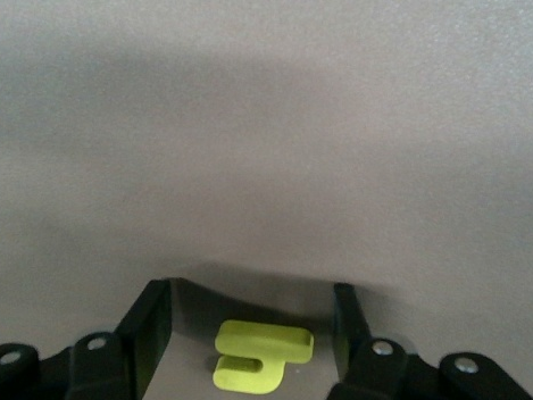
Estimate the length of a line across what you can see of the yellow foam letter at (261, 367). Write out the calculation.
Real span ~ 2.4 cm
Edge pixels: (259, 393), (266, 324)
Span in pixels = sqrt((266 - 259)**2 + (393 - 324)**2) = 69 px
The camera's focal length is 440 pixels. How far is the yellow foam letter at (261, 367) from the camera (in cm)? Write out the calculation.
Depth = focal length * real span / span in pixels = 440 * 2.4 / 69 = 15.3 cm
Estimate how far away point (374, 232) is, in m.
0.144
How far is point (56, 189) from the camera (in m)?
0.150
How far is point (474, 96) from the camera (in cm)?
13.3
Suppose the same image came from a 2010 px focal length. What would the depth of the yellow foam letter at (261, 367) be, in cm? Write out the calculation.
Depth = focal length * real span / span in pixels = 2010 * 2.4 / 69 = 69.9 cm
